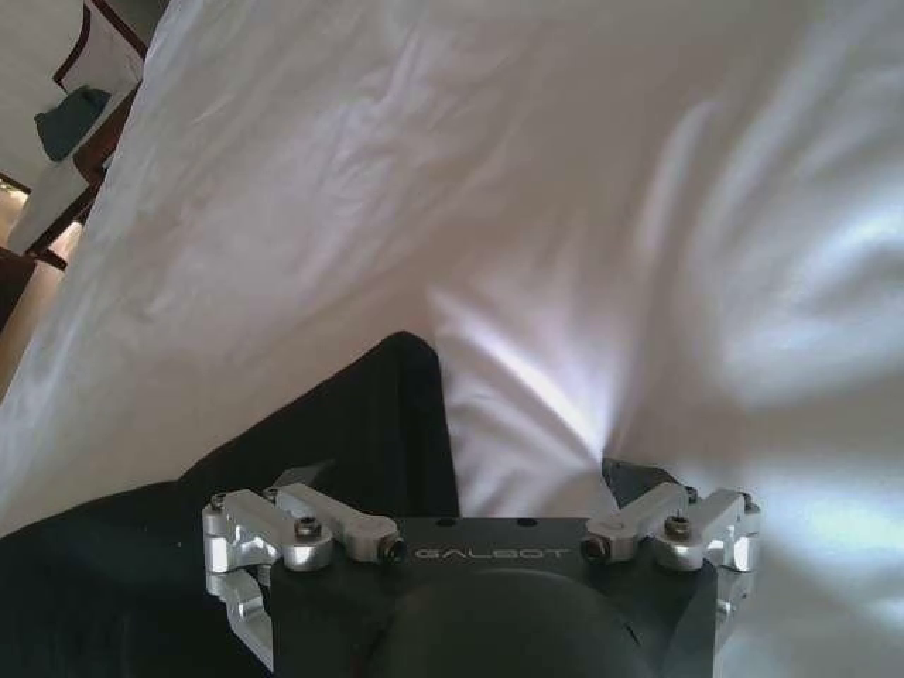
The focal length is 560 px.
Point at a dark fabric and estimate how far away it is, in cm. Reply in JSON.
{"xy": [64, 126], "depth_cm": 313.6}
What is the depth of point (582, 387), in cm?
21.5
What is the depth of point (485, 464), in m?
0.23
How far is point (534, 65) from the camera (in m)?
0.32
